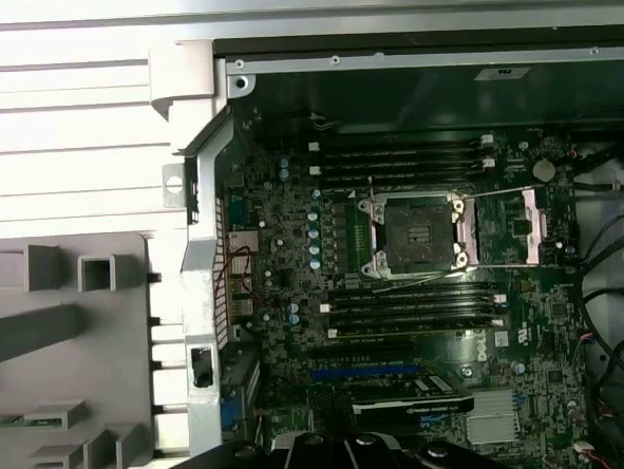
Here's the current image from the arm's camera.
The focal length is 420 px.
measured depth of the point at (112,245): 37.3 cm
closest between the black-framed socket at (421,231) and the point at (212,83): the point at (212,83)
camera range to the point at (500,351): 36.3 cm
